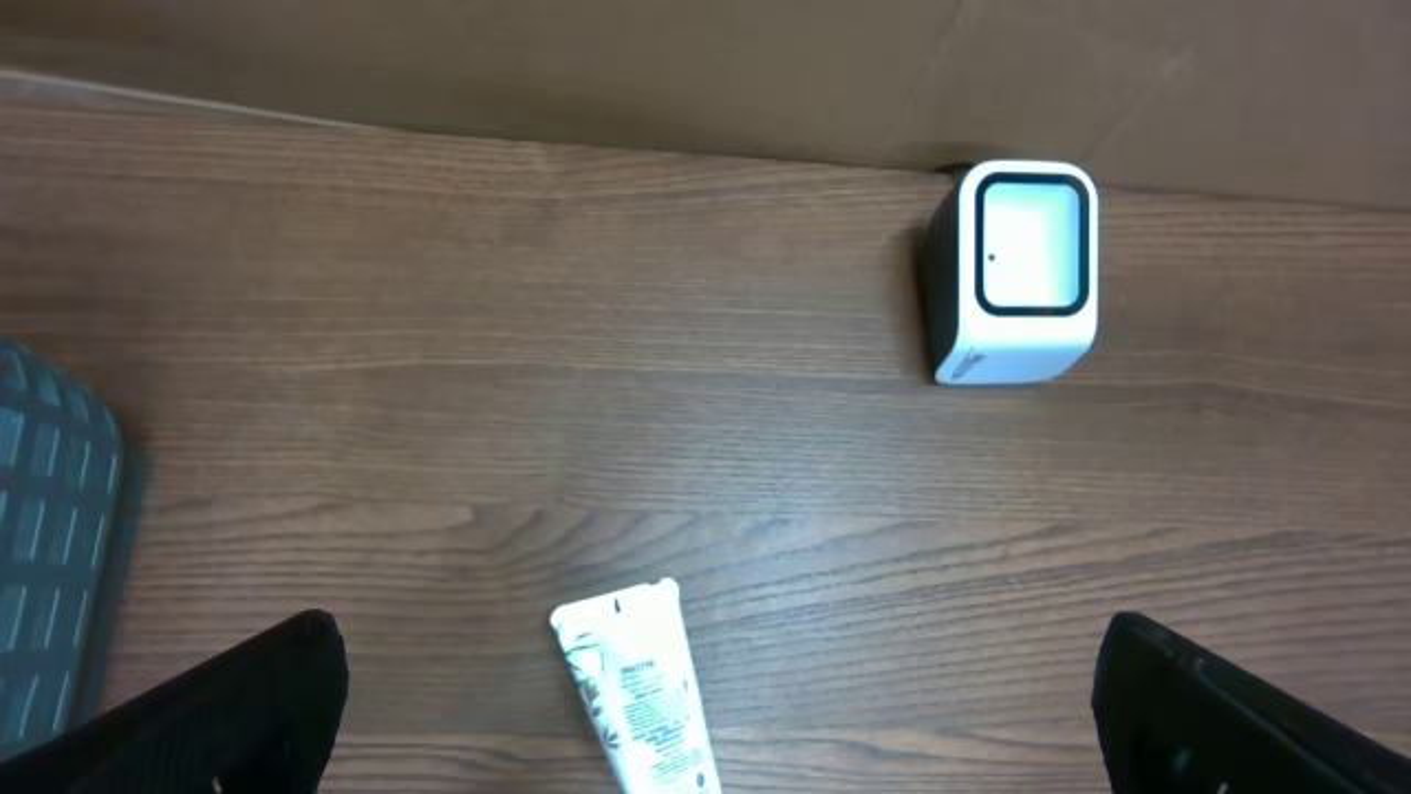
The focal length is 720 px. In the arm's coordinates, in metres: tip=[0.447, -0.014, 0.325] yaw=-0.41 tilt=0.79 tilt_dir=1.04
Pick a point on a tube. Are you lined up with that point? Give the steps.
Tube: at (620, 629)
Spot straight below the gripper: (635, 644)
Offset right in the image ≈ -0.009 m
Offset up in the image ≈ 0.007 m
Image right, in the arm's axes = (cos(yaw), sin(yaw)) = (cos(-0.41), sin(-0.41)) = (0.917, -0.399)
Image up, in the arm's axes = (-sin(yaw), cos(yaw)) = (0.399, 0.917)
Move = offset right · image right + offset up · image up = -0.009 · (0.917, -0.399) + 0.007 · (0.399, 0.917) = (-0.005, 0.010) m
New position = tip + move = (0.447, -0.014) + (-0.005, 0.010) = (0.442, -0.004) m
Distance to move = √((-0.005)² + 0.010²) = 0.011 m
Lined up (within 0.02 m)? 0.011 < 0.02, so yes
